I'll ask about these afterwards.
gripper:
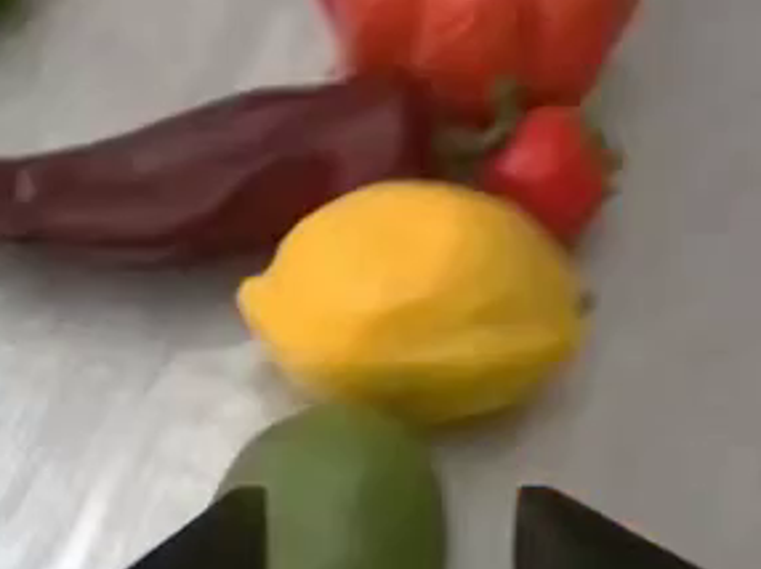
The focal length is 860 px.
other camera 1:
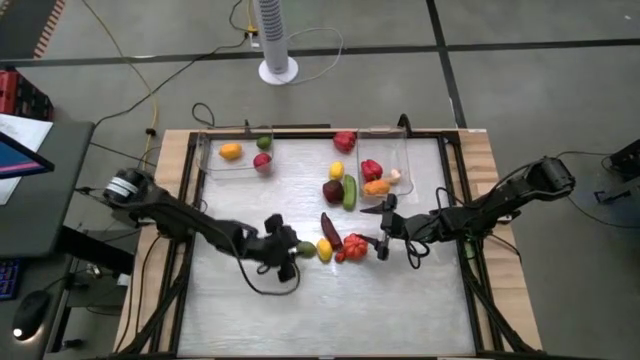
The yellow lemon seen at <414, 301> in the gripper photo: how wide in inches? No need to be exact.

Just about 2 in.

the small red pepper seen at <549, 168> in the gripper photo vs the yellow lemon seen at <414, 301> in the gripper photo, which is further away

The small red pepper, I'd say.

